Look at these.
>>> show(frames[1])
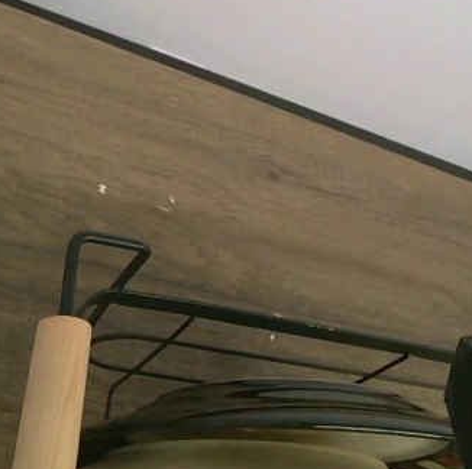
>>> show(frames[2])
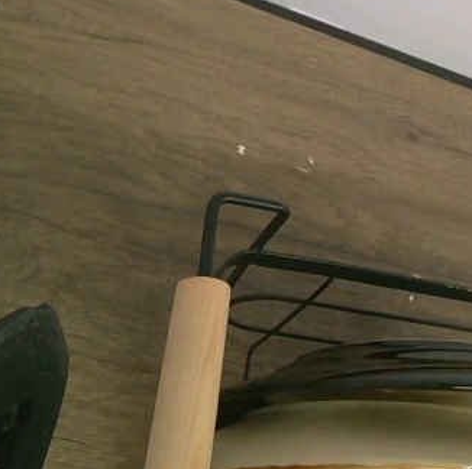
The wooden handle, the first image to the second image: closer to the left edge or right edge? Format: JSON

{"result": "right edge"}

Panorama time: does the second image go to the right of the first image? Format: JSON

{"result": "no"}

